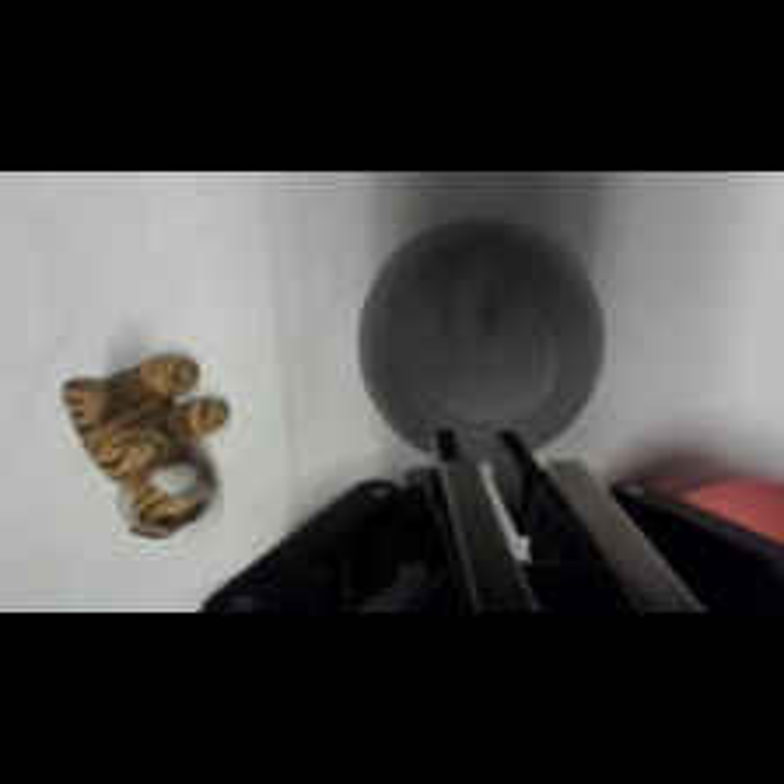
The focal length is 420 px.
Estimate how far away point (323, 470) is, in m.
0.346
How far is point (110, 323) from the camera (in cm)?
32.9
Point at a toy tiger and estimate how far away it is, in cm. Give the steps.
Position in the image: (127, 421)
Opposite edges: (122, 371), (201, 508)
Span in pixels = sqrt((201 - 122)^2 + (508 - 371)^2) = 158 px
True span ≈ 11.7 cm
Distance from the camera = focal length * true span / span in pixels = 420 * 11.7 / 158 = 31.1 cm
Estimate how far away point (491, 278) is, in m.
0.244
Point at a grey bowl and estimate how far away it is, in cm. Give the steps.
Position in the image: (474, 330)
Opposite edges: (362, 341), (603, 341)
Span in pixels = 603 - 362 = 241 px
True span ≈ 15.1 cm
Distance from the camera = focal length * true span / span in pixels = 420 * 15.1 / 241 = 26.3 cm
